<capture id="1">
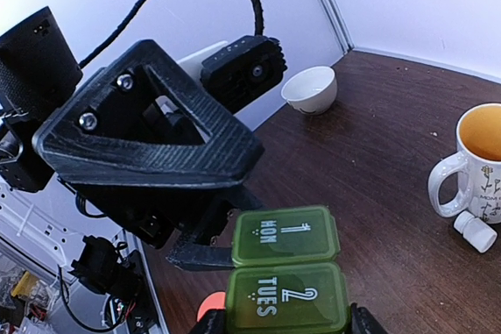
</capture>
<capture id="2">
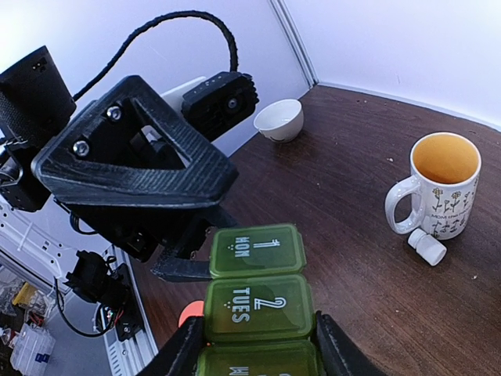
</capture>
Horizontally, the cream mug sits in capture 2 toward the right.
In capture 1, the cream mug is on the right.
